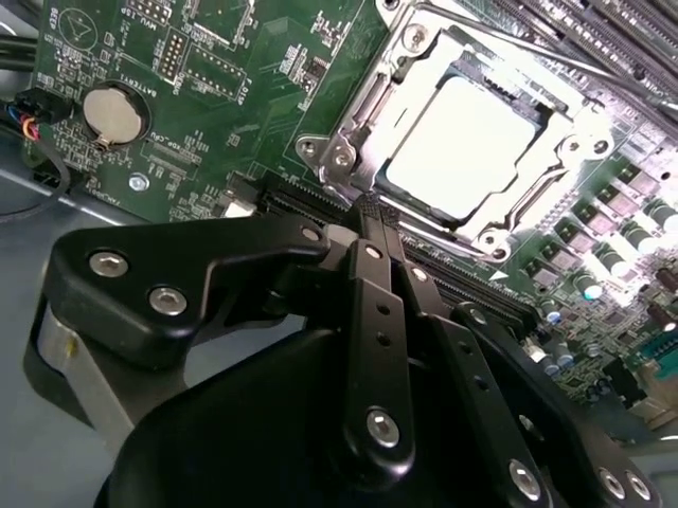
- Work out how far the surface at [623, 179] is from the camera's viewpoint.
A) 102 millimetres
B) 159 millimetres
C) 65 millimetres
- B)
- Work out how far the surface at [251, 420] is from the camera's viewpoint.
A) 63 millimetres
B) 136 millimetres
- A)
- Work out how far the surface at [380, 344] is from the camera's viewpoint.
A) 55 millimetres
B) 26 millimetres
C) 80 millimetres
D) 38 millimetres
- C)
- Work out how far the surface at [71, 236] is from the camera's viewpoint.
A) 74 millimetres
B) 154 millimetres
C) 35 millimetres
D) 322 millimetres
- A)
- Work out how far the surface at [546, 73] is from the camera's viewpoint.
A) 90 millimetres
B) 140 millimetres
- B)
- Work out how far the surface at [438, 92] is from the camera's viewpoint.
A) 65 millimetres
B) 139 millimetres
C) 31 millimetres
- B)
